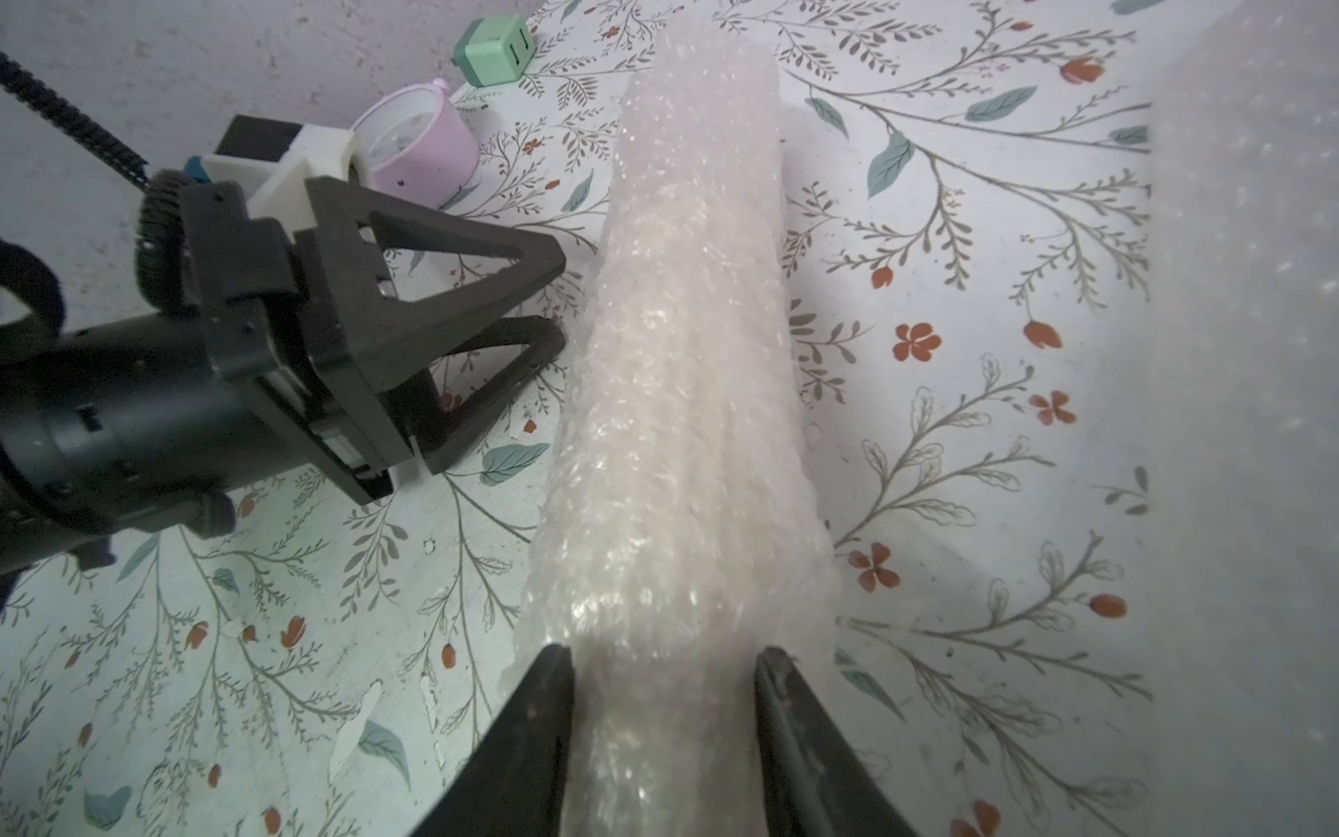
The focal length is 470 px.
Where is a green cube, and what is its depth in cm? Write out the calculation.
Pixel: (495, 50)
Edges: (453, 57), (533, 43)
Apparent span = √((533 - 453)² + (57 - 43)²) = 81 px
Physical span ≈ 5.9 cm
Distance from the camera = focal length × physical span / apparent span = 470 × 5.9 / 81 = 34.2 cm
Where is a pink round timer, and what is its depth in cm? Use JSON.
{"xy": [420, 146], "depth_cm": 28.5}
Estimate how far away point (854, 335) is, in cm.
18.3
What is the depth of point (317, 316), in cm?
13.5
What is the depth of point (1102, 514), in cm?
13.6
